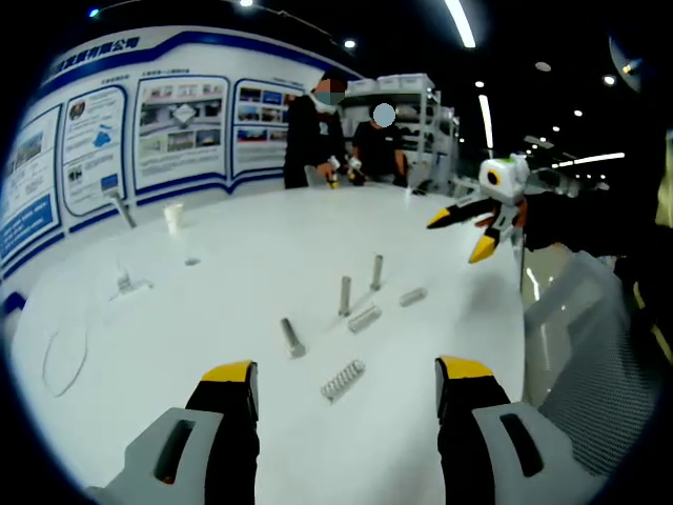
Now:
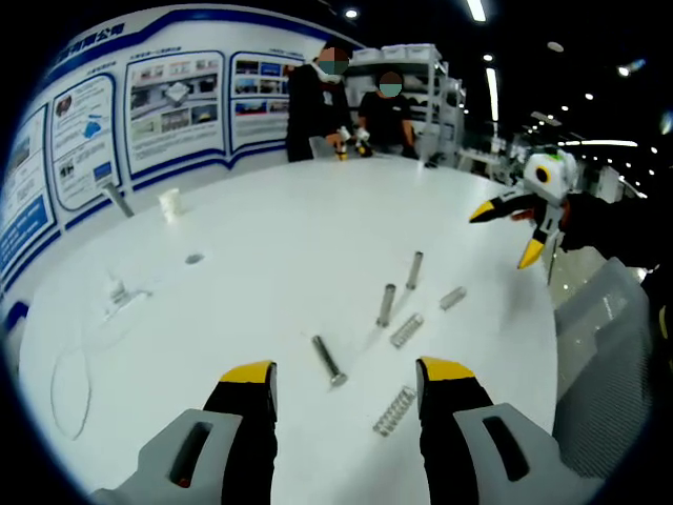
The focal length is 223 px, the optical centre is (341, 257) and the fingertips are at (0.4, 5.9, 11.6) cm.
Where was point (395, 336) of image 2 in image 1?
[353, 323]
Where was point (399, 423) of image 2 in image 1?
[346, 390]
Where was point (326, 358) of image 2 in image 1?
[290, 334]
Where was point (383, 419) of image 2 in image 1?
[330, 384]
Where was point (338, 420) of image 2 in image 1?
[293, 383]
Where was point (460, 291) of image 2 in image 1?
[420, 291]
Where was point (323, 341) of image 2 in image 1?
[290, 323]
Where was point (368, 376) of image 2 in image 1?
[324, 351]
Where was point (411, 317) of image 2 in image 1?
[369, 308]
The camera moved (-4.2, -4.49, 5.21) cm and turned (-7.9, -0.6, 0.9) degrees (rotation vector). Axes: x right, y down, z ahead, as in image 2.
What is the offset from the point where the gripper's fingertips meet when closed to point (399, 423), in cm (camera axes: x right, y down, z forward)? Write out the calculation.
Match in image 1: (346, 390)
Lens distortion: too large to triangulate
Estimated depth ≈ 15.4 cm
Right of the camera ≈ 5.1 cm
Down from the camera ≈ 14.8 cm
Offset = (right, down, depth) - fingertips = (5.1, 14.8, 15.4) - (0.4, 5.9, 11.6) = (4.7, 8.9, 3.8) cm
Would closing now pinch that exact spot? no
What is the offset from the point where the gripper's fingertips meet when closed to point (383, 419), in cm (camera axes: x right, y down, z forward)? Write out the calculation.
Match in image 1: (330, 384)
Lens distortion: too large to triangulate
Estimated depth ≈ 15.9 cm
Right of the camera ≈ 3.7 cm
Down from the camera ≈ 14.4 cm
Offset = (right, down, depth) - fingertips = (3.7, 14.4, 15.9) - (0.4, 5.9, 11.6) = (3.3, 8.5, 4.3) cm
Would closing now pinch that exact spot? no
